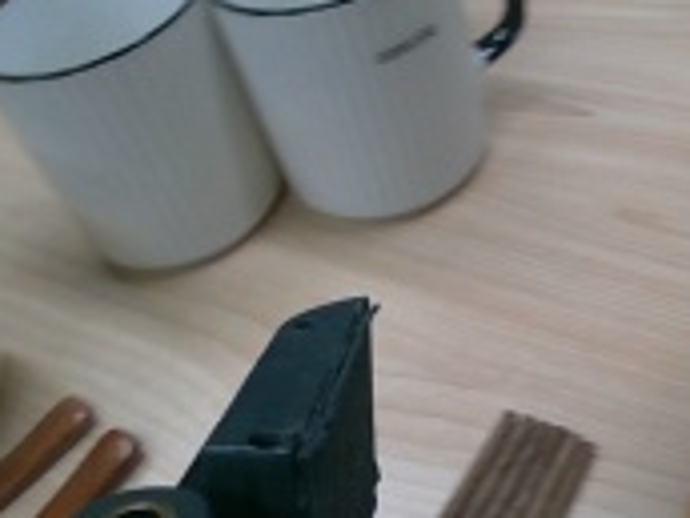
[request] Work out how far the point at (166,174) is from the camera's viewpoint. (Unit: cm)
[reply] It's 32.8cm away.
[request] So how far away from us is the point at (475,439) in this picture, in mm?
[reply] Approximately 265mm.
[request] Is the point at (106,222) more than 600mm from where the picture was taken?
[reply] No.
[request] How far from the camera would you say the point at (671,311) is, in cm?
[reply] 27.7cm from the camera.
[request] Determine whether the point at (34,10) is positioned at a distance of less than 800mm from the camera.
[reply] Yes.
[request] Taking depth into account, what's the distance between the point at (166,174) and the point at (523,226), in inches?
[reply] My estimate is 5.2in.
